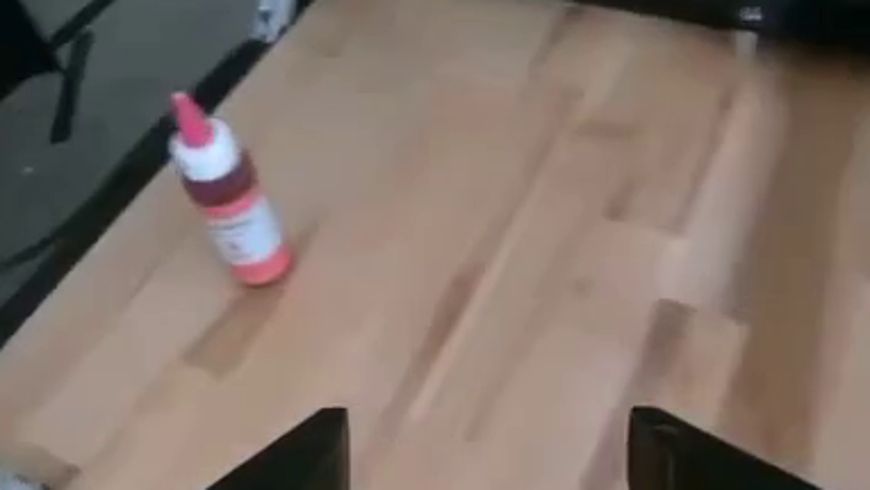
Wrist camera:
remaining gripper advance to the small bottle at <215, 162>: 9.6 inches
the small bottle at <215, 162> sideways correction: Left: 4.2 inches
